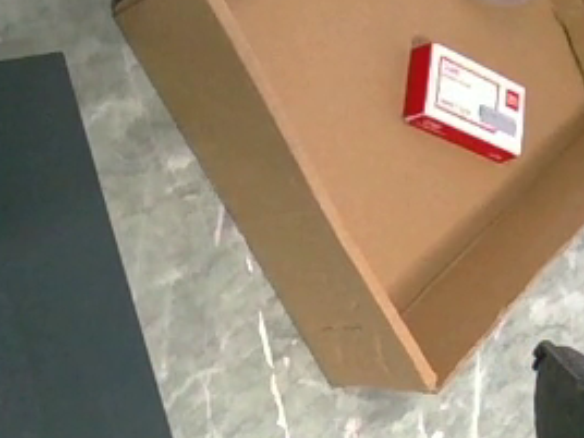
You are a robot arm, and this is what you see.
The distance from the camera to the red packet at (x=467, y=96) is 46.0 cm.
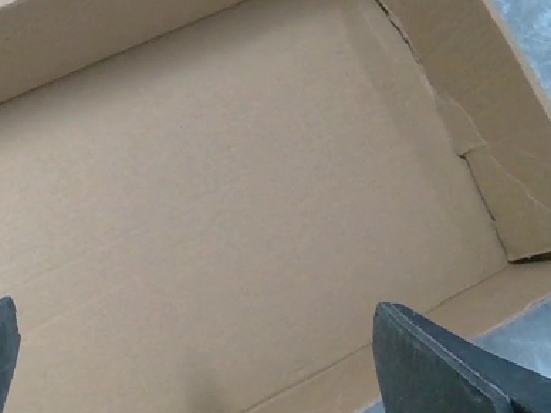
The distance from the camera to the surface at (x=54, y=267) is 26.9 cm.
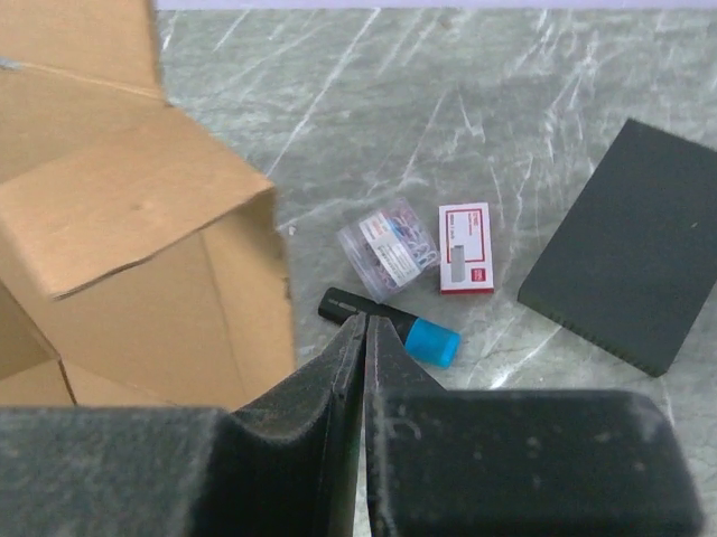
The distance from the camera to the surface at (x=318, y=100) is 45.9 cm.
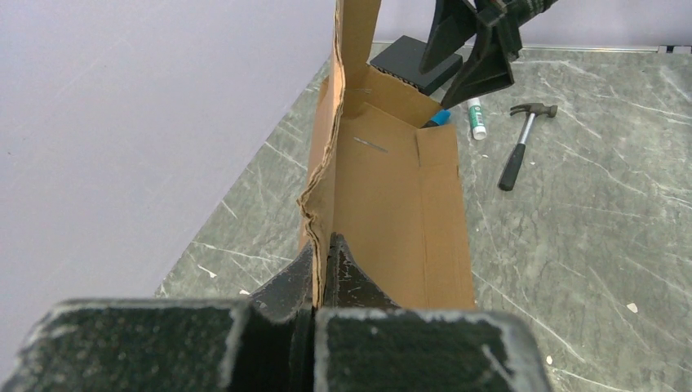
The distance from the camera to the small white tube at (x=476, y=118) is 56.9 cm.
